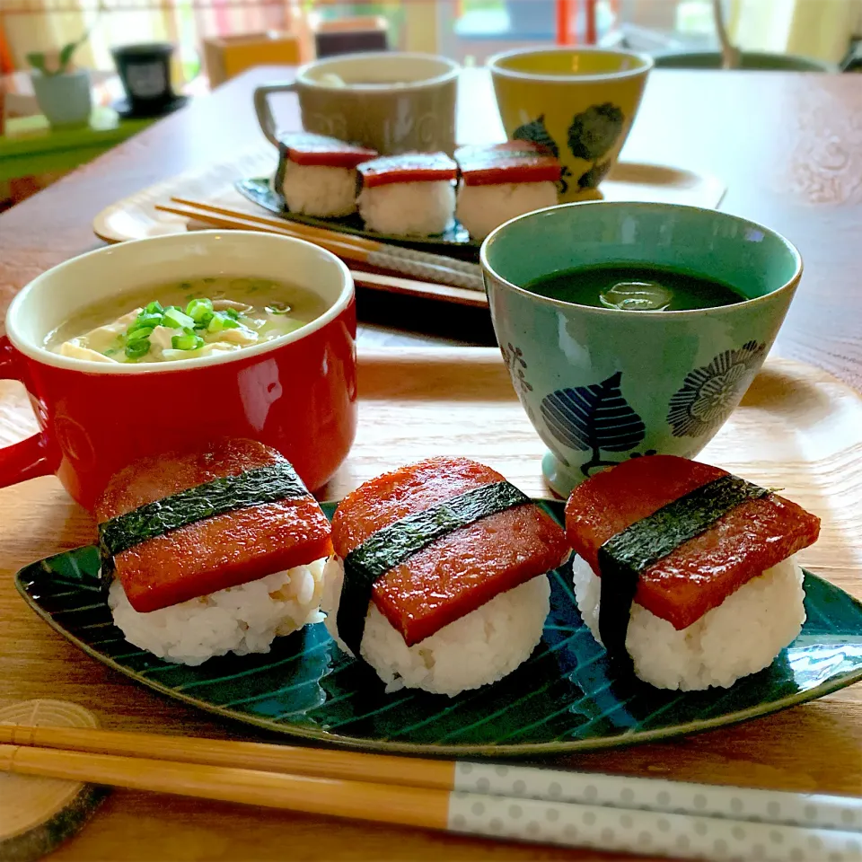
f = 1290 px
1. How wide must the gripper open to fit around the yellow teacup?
7.9 centimetres
